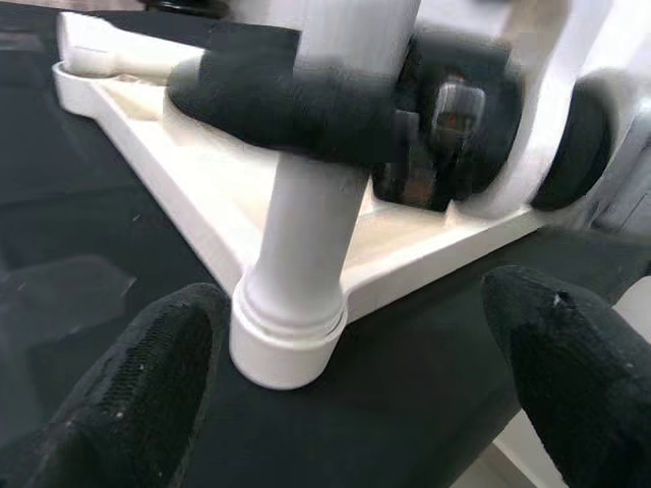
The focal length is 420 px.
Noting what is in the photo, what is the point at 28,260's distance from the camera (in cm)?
21.7

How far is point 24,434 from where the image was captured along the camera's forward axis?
0.14m

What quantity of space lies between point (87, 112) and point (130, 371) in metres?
0.36

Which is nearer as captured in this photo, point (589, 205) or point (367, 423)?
point (589, 205)

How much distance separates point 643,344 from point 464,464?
16.3 centimetres

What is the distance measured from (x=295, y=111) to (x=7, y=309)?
177 mm

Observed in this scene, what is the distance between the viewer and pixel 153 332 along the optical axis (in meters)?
0.07

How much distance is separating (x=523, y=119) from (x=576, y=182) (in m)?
0.04

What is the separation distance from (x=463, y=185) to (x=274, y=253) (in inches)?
3.03

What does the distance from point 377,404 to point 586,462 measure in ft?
0.44

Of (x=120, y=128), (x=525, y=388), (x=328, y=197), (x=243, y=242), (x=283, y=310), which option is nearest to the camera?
(x=525, y=388)

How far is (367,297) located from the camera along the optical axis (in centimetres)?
22.5

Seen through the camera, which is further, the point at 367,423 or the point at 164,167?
the point at 164,167

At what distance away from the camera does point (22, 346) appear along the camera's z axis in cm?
17.5

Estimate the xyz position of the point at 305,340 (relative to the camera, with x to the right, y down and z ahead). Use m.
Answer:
(-0.009, 0.041, 0.177)

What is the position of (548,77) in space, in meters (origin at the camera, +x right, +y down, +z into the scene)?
(0.056, -0.042, 0.101)

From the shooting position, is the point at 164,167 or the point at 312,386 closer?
the point at 312,386

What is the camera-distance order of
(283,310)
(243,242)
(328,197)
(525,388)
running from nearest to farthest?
(525,388)
(328,197)
(283,310)
(243,242)

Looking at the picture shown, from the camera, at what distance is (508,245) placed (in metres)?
0.35

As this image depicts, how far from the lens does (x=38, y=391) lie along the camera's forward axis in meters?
0.16

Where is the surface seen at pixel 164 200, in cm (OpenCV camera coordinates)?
(-10.8, -2.9, 27.1)

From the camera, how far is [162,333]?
0.07 m

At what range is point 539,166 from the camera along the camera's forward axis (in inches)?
4.18
